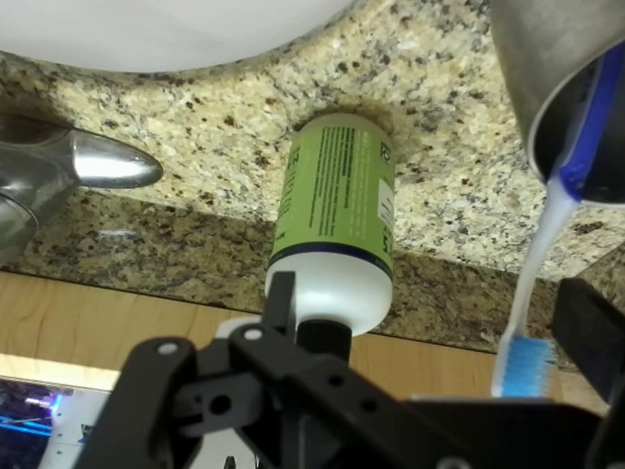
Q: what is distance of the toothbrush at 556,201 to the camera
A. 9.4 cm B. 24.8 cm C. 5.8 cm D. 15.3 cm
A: D.
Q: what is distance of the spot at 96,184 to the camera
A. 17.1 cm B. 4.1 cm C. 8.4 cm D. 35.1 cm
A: D.
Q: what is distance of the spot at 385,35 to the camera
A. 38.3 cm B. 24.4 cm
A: B.
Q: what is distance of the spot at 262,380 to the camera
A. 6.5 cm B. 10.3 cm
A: B.
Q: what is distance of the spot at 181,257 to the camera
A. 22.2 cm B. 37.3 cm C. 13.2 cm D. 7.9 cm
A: B.
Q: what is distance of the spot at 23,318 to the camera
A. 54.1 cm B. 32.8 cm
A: B.
